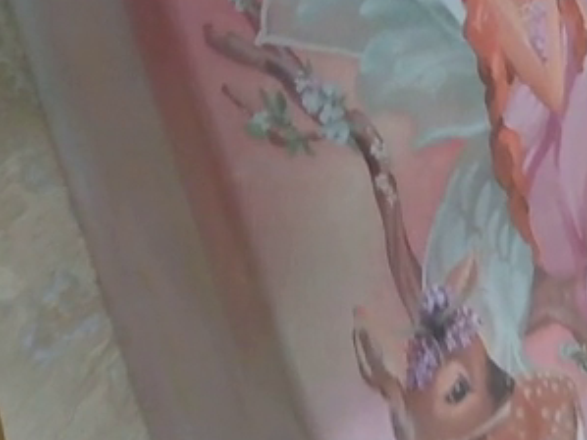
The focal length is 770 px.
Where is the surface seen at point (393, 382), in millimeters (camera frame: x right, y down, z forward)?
(16, 26, 127)

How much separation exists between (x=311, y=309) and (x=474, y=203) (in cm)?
3.8

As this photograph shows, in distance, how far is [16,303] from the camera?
0.583 ft

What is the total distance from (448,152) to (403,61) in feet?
0.06

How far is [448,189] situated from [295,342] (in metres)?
0.04

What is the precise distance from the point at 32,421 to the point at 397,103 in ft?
0.37

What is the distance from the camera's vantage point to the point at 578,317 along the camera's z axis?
0.15m

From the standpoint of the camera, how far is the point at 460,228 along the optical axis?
135 mm

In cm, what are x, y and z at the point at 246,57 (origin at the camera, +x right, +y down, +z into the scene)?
(-0.7, -2.4, 11.2)

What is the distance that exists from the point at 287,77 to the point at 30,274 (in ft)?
0.30

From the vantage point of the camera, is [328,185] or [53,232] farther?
[53,232]

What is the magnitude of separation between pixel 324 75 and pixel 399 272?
3.5 centimetres

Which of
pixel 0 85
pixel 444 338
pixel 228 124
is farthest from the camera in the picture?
pixel 0 85

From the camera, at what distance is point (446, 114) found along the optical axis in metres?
0.13

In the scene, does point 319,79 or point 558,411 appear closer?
point 319,79

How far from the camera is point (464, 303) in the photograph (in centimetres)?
13.5

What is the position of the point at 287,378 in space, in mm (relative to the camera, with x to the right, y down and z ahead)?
(-1, 23, 116)

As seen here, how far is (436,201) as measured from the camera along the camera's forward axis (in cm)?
13.2

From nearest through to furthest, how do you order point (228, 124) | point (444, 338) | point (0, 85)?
point (228, 124) < point (444, 338) < point (0, 85)

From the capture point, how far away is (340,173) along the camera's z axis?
12.2 cm

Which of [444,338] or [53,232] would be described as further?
[53,232]

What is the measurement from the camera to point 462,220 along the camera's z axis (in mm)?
135

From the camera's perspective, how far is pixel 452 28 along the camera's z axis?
5.30 inches
